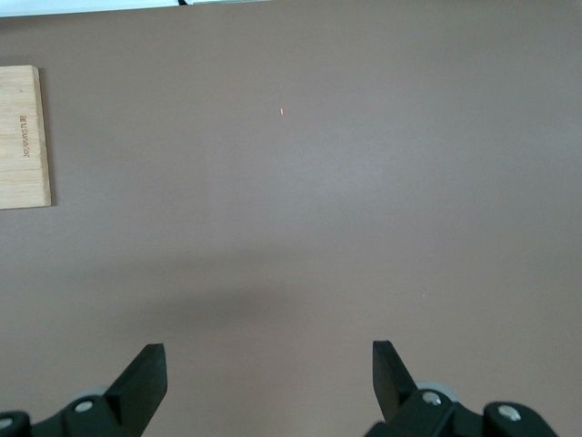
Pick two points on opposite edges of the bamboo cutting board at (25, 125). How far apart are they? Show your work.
Actual span ≈ 23.7 cm
Opposite edges: (25, 66), (25, 207)
Span in the image = 207 − 66 = 141 px
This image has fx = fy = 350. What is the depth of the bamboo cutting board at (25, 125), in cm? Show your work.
Distance = focal length × actual span / span in the image = 350 × 23.7 / 141 = 58.8 cm
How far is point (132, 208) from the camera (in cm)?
61.7
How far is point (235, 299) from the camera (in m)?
0.63
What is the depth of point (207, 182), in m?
0.62
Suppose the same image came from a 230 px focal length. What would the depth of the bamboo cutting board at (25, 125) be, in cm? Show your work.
Distance = focal length × actual span / span in the image = 230 × 23.7 / 141 = 38.7 cm
